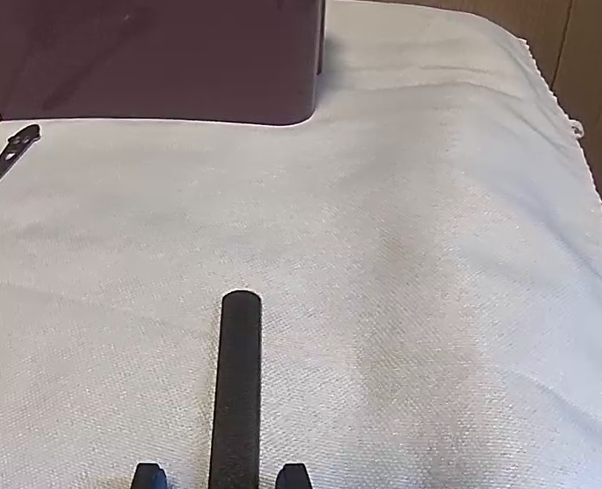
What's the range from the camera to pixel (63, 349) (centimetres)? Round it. 15 centimetres or so.
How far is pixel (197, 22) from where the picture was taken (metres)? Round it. The depth is 0.21 metres.
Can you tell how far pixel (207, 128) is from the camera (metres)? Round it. 0.24 metres.
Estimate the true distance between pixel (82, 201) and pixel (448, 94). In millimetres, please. Best guess: 178 millimetres.
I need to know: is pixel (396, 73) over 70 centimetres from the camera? Nope.
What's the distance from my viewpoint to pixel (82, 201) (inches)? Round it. Estimated at 8 inches.
